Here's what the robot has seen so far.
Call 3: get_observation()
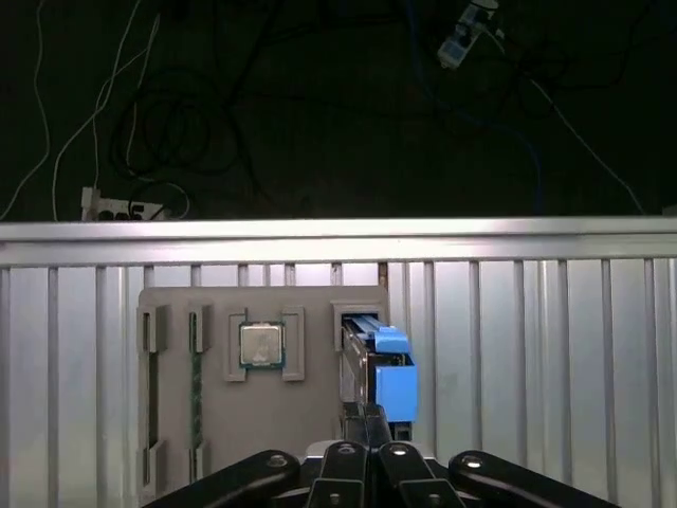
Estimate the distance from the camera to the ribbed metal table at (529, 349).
363 millimetres.
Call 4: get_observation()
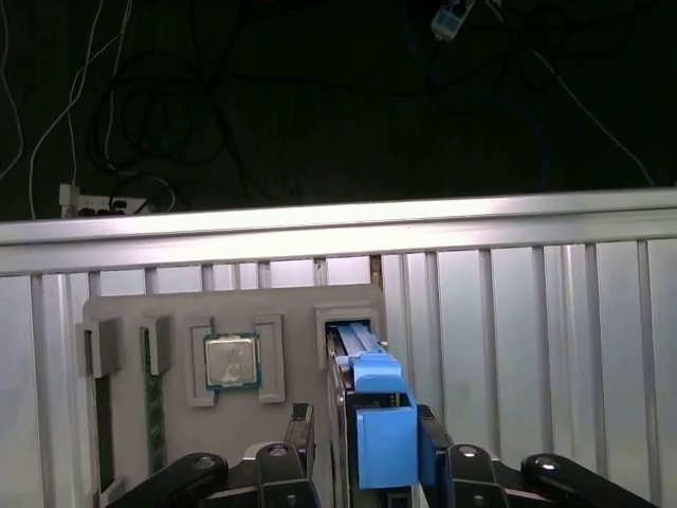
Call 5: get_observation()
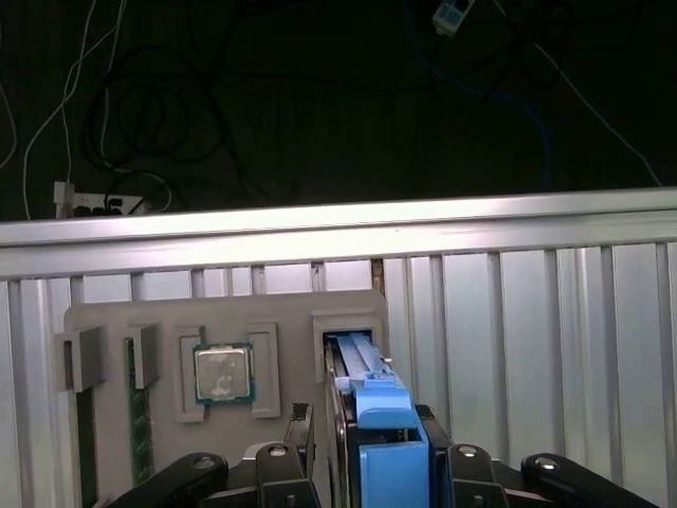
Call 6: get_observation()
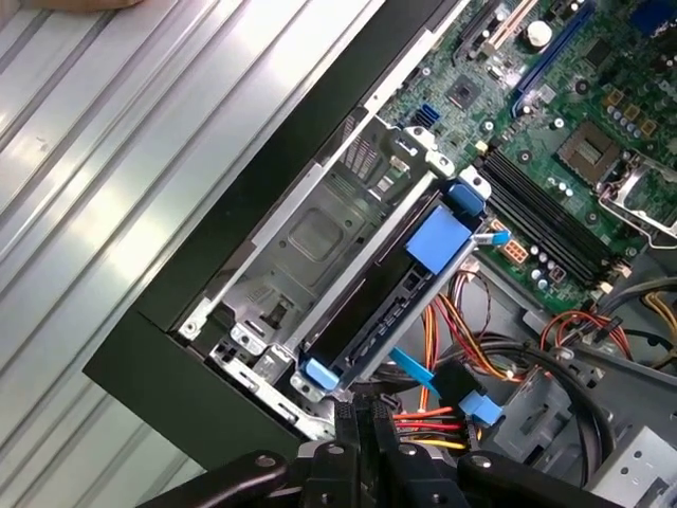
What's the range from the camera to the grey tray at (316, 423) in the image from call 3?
346 millimetres.
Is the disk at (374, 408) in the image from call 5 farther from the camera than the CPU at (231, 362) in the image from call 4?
Nope.
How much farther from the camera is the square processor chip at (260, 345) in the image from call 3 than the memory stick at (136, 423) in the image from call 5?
86 millimetres.
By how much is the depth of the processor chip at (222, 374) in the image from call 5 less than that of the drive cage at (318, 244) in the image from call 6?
90 millimetres.
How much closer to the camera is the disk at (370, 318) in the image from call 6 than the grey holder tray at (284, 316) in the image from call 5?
71 millimetres.
